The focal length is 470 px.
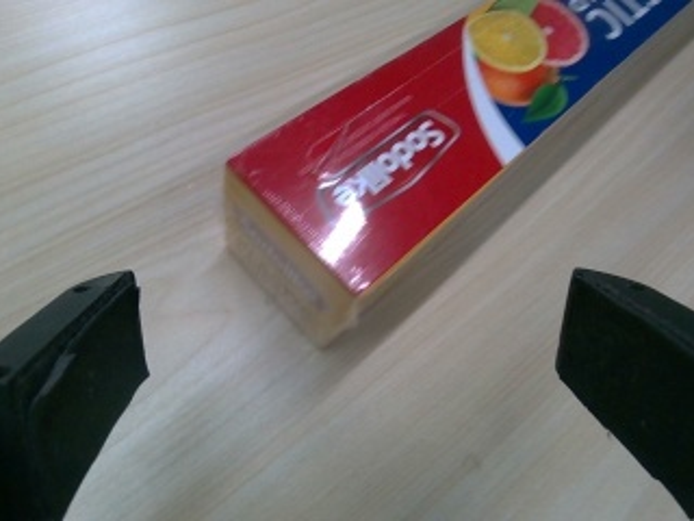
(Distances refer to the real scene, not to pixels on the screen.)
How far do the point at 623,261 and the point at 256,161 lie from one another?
16.3 cm

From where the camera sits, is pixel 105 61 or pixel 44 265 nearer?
pixel 44 265

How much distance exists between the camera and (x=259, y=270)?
158mm

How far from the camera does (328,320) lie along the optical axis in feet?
0.456

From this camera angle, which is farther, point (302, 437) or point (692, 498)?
point (302, 437)

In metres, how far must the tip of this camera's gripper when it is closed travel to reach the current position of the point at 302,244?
0.017

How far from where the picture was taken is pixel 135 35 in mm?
200

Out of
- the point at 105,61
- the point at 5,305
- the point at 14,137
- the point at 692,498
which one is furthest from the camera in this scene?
the point at 105,61

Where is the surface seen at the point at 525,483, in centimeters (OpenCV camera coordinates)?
(5.7, 7.2, 15.6)

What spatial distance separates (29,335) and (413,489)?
0.123m

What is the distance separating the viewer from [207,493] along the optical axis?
0.438 ft

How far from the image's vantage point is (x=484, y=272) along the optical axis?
0.188m

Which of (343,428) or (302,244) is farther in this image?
(343,428)

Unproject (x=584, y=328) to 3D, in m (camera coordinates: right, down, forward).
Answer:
(0.045, 0.013, 0.093)

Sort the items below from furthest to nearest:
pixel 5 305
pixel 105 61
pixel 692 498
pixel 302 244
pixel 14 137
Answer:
pixel 105 61
pixel 14 137
pixel 5 305
pixel 302 244
pixel 692 498

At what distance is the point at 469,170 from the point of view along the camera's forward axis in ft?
0.451

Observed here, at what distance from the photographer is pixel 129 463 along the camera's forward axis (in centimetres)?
13.2

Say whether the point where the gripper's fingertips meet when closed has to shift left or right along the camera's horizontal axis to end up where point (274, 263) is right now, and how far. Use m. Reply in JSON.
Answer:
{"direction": "left", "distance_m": 0.021}

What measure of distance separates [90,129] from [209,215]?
0.060 m

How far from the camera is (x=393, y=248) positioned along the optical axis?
12.4 centimetres

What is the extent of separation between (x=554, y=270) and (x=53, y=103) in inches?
8.29

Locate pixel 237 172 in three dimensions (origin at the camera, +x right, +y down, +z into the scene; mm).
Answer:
(-30, -24, 125)

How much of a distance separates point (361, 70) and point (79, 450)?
199 millimetres

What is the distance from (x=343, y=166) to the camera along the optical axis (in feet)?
0.428

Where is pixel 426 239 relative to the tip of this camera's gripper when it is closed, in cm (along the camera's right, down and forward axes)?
(2.2, -1.3, 1.3)

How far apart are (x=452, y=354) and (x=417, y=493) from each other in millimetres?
47

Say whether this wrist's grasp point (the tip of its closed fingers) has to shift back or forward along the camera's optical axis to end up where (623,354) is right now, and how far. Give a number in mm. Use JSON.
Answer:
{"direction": "back", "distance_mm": 30}
